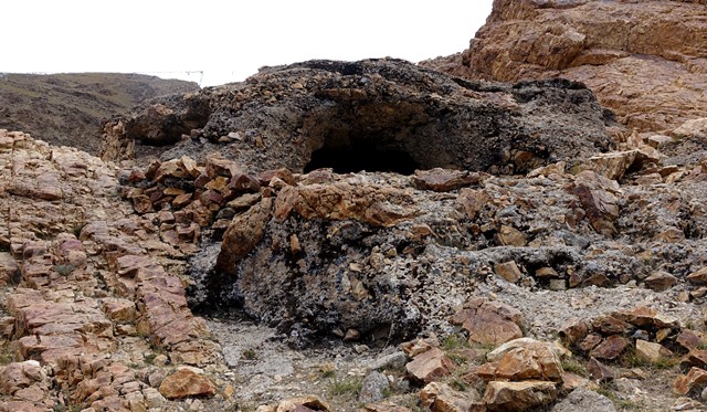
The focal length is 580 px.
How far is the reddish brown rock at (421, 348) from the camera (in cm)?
514.3
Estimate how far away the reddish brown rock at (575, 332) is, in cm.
494.9
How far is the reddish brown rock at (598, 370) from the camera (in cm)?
442.6
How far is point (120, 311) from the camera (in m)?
6.449
